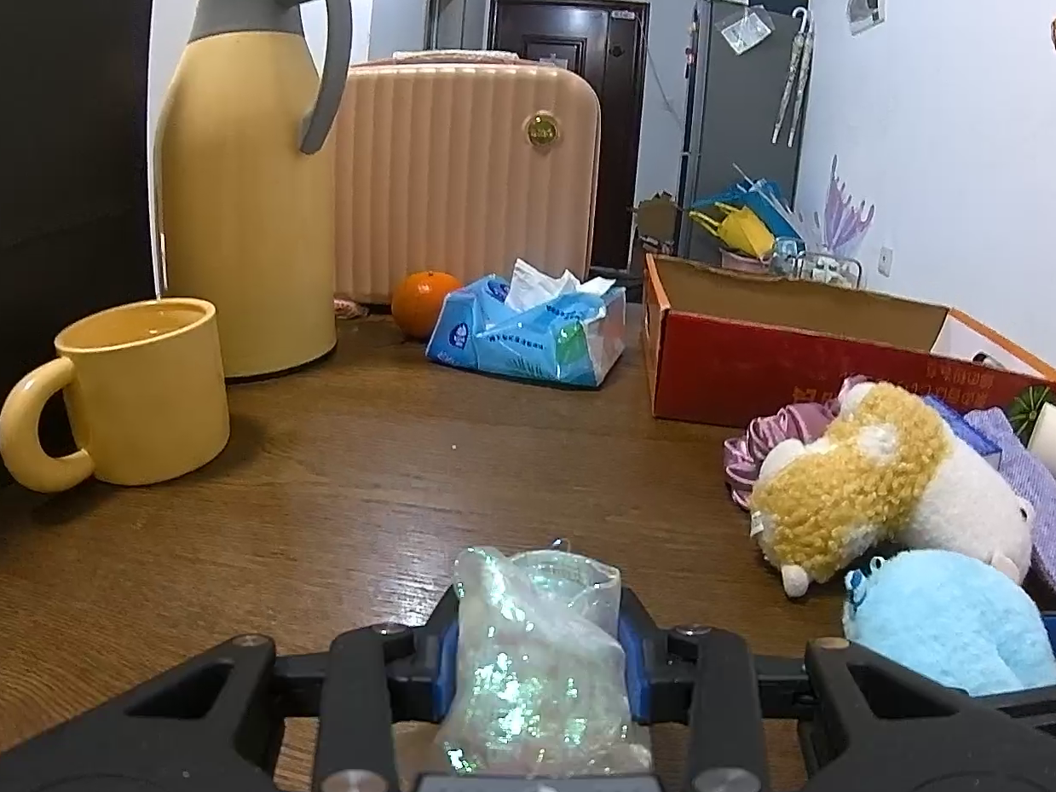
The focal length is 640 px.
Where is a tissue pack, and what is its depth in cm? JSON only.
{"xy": [568, 338], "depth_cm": 42.9}
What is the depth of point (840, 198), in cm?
216.8
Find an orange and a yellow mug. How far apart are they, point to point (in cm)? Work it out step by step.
Orange: pixel (416, 304), depth ≈ 50.0 cm
Yellow mug: pixel (136, 373), depth ≈ 26.3 cm
Gap in the image plane ≈ 12.3 cm
Depth gap = 50.0 - 26.3 = 23.7 cm
Straight-line distance = √(gap in the image plane² + depth gap²) = √(12.3² + 23.7²) = 26.7 cm
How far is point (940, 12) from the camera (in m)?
1.223
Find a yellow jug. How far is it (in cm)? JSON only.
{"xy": [245, 165], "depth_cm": 35.8}
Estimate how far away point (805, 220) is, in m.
2.591
